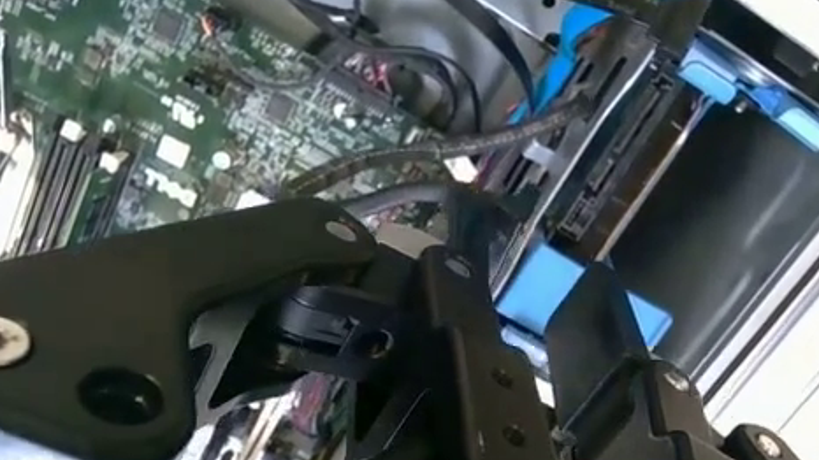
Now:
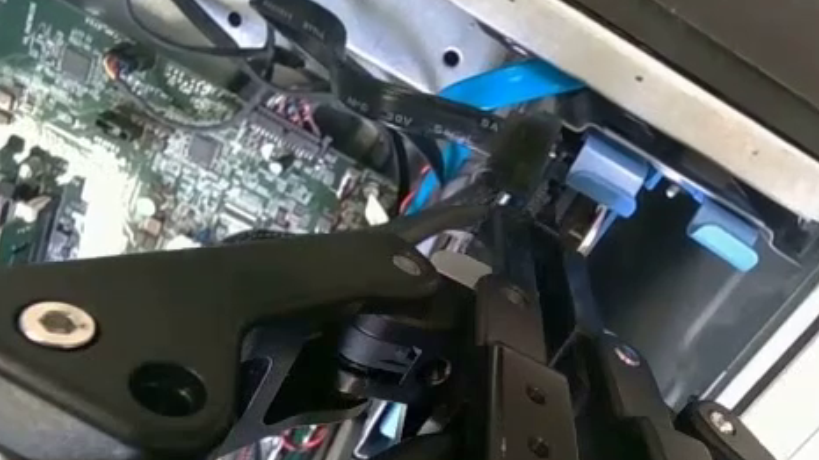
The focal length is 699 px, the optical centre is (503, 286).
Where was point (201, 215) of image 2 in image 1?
[270, 171]
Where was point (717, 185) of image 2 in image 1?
[800, 73]
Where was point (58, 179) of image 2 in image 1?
[138, 135]
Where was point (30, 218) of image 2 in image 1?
[112, 169]
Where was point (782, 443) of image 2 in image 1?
[792, 394]
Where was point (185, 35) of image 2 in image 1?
[269, 4]
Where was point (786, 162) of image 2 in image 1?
out of view
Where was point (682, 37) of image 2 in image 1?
out of view
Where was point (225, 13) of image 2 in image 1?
out of view
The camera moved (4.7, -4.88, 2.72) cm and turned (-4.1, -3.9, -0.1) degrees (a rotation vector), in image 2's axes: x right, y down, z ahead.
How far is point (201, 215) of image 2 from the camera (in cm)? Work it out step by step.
Same point in image 1: (270, 171)
Lens distortion: small
Without the rotation = (270, 171) rotated by (4.1, 3.9, 0.1) degrees = (319, 121)
Parallax in x = 319 - 201 = 118 px
Pixels from centre = 319 - 503 = -184 px
Depth = (focal length * move right - pixels from centre * move ahead) / parallax = (699 * 4.7 - (-184) * 2.72) / 118 = (3285.3 - (-500.48)) / 118 = 3785.78 / 118 = 32.1 cm
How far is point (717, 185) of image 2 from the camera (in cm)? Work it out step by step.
Same point in image 1: (800, 73)
Lens distortion: small
Without the rotation = (800, 73) rotated by (4.1, 3.9, 0.1) degrees = (867, 10)
Parallax in y = 10 - 185 = -175 px
Pixels from centre = 10 - 286 = -276 px
Depth = (focal length * move down - pixels from centre * move ahead) / parallax = (699 * (-4.88) - (-276) * 2.72) / (-175) = (-3411.12 - (-750.72)) / (-175) = -2660.4 / (-175) = 15.2 cm
